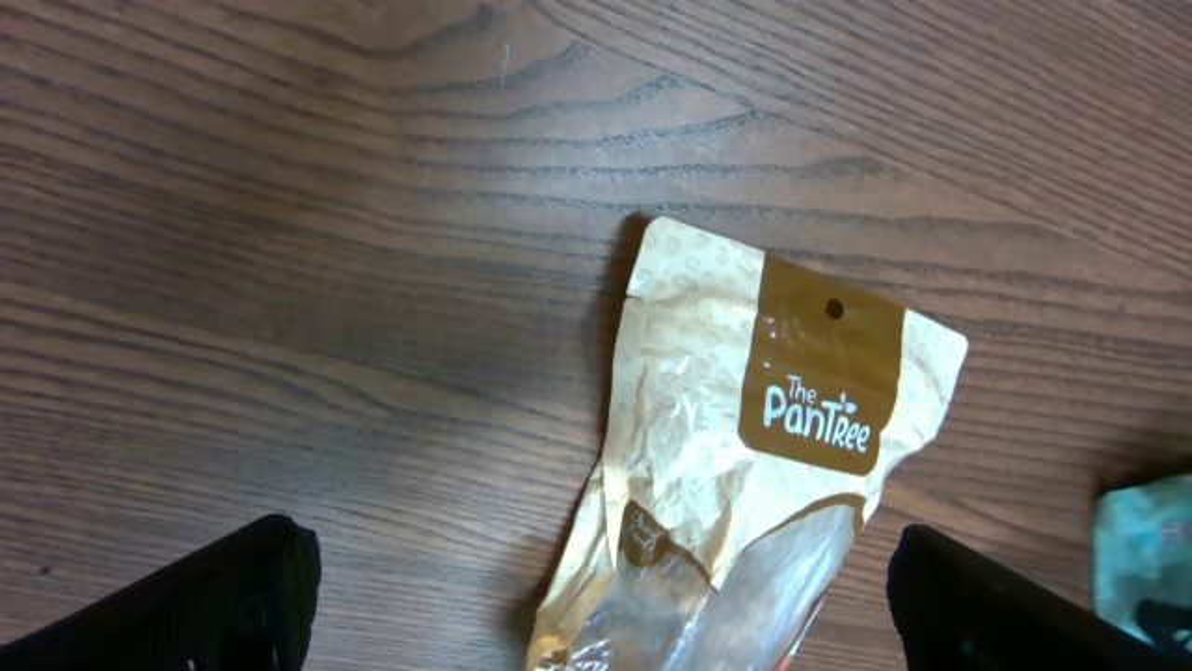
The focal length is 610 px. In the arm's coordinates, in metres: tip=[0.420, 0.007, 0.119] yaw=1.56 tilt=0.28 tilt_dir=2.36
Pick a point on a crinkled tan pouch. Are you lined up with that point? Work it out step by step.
Crinkled tan pouch: at (785, 375)
Going straight down, the gripper lands at: (525, 343)
Gap right in the picture ≈ 0.083 m
Gap up in the picture ≈ -0.006 m
Picture right, in the arm's axes = (cos(yaw), sin(yaw)) = (cos(1.56), sin(1.56)) = (0.011, 1.000)
Picture up, in the arm's axes = (-sin(yaw), cos(yaw)) = (-1.000, 0.011)
Move = gap right × picture right + gap up × picture up = 0.083 × (0.011, 1.000) + (-0.006) × (-1.000, 0.011) = (0.007, 0.083) m
New position = tip + move = (0.420, 0.007) + (0.007, 0.083) = (0.427, 0.090) m
Distance to move = √(0.007² + 0.083²) = 0.083 m
Lined up (within 0.02 m)? 0.083 ≥ 0.02, so no
